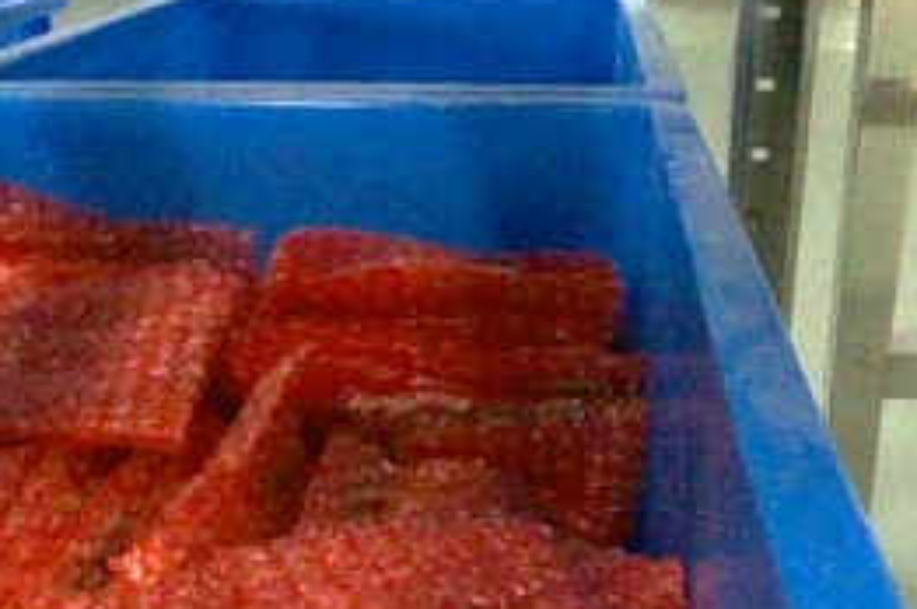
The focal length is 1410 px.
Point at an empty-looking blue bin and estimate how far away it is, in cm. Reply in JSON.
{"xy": [218, 29], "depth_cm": 101.6}
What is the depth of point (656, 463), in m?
0.493
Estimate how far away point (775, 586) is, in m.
0.215
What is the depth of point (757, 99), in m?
0.931
